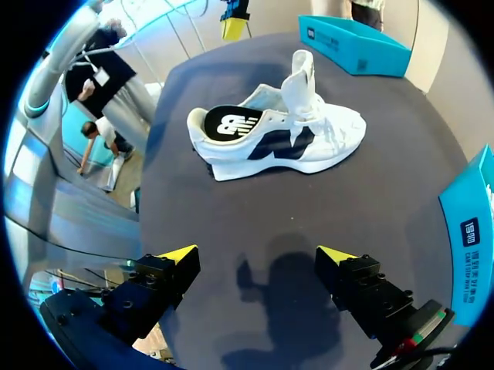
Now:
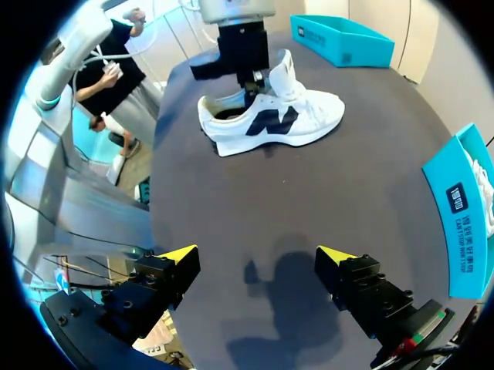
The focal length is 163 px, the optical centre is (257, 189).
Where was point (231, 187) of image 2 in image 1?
[229, 221]
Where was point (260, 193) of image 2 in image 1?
[263, 230]
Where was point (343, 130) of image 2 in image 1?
[362, 154]
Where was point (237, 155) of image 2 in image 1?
[237, 180]
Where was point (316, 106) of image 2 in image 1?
[337, 127]
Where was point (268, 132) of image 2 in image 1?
[276, 156]
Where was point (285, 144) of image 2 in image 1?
[296, 170]
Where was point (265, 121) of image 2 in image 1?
[272, 144]
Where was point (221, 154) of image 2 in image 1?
[217, 178]
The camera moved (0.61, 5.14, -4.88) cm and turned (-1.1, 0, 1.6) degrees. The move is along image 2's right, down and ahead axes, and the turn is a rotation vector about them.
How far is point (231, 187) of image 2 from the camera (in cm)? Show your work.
Same point in image 1: (229, 221)
Lens distortion: small
Without the rotation = (229, 221) rotated by (1.1, 0, -1.6) degrees = (230, 219)
Shift in y = 219 - 187 = 32 px
Pixels from centre = 219 - 189 = 30 px
Depth = (focal length * move down - pixels from centre * move ahead) / shift = (163 * 5.14 - 30 * (-4.88)) / 32 = (837.82 - (-146.4)) / 32 = 984.22 / 32 = 30.8 cm
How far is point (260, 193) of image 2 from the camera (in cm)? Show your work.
Same point in image 1: (263, 230)
Lens distortion: small
Without the rotation = (263, 230) rotated by (1.1, 0, -1.6) degrees = (264, 227)
Shift in y = 227 - 193 = 34 px
Pixels from centre = 227 - 189 = 38 px
Depth = (focal length * move down - pixels from centre * move ahead) / shift = (163 * 5.14 - 38 * (-4.88)) / 34 = (837.82 - (-185.44)) / 34 = 1023.26 / 34 = 30.1 cm
